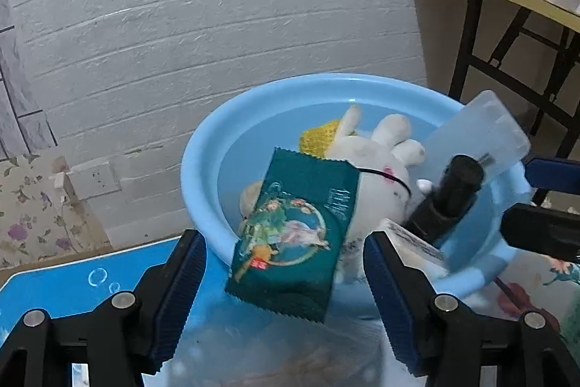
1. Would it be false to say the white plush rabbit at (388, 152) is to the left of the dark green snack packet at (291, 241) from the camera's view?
Yes
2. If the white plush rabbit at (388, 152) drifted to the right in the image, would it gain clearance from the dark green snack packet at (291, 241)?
Yes
